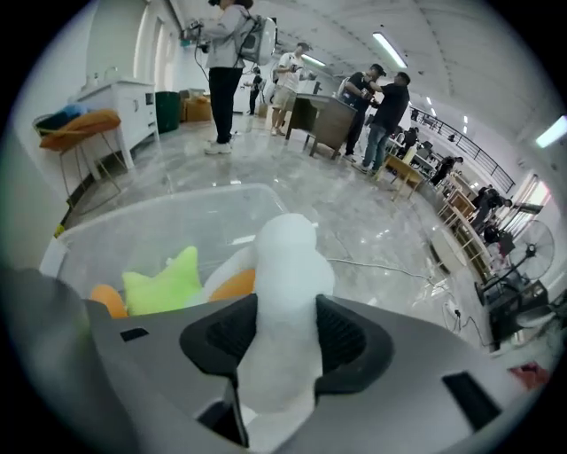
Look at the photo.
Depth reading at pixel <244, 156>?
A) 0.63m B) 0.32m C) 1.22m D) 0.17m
C
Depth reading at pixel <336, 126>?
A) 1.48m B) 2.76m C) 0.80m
A
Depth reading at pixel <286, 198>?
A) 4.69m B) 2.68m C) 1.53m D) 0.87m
D
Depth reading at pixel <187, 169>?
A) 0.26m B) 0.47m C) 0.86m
C
